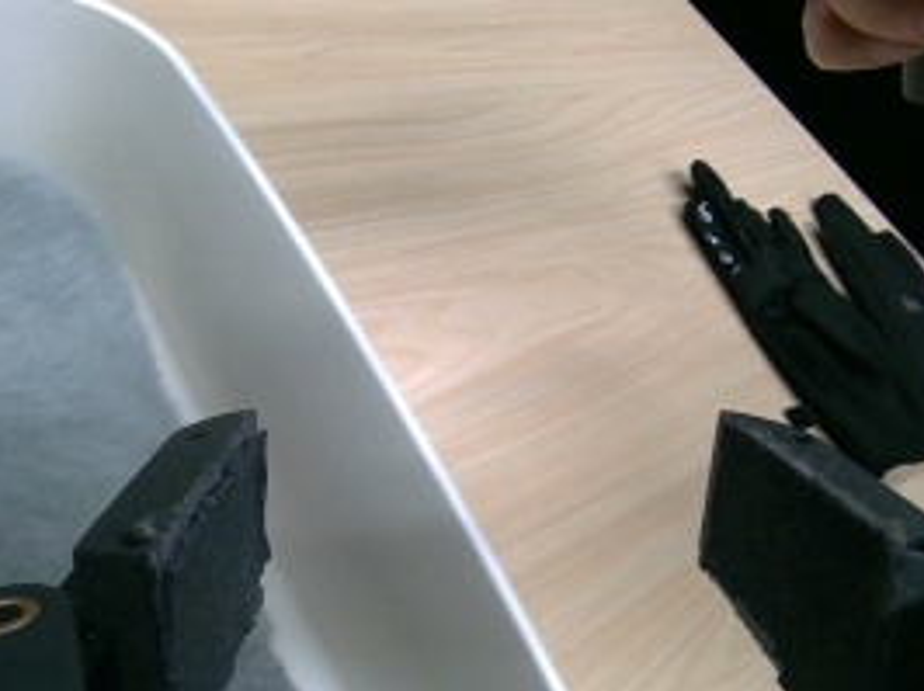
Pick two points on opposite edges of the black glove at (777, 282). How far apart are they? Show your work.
True size ≈ 20.8 cm
Endpoints: (691, 170), (913, 459)
Size in pixels = √((913 − 691)² + (459 − 170)²) = 364 px
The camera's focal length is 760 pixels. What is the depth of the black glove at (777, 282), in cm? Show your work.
Distance = focal length × true size ÷ size in pixels = 760 × 20.8 ÷ 364 = 43.4 cm
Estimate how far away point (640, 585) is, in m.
0.306
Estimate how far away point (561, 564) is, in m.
0.296
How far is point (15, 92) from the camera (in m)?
0.225
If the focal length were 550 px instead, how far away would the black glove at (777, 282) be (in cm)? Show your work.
Distance = focal length × true size ÷ size in pixels = 550 × 20.8 ÷ 364 = 31.4 cm
